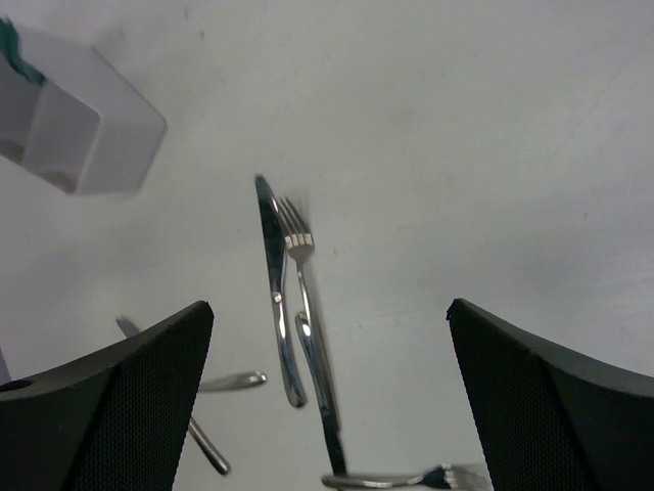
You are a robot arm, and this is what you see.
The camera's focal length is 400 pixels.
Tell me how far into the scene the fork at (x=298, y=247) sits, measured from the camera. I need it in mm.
Approx. 358 mm.
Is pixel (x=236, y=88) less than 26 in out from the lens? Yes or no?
Yes.
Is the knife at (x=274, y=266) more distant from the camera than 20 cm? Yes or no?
Yes.
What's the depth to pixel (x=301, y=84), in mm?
Approx. 330 mm.
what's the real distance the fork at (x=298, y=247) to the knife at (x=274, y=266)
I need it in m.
Approx. 0.035 m.
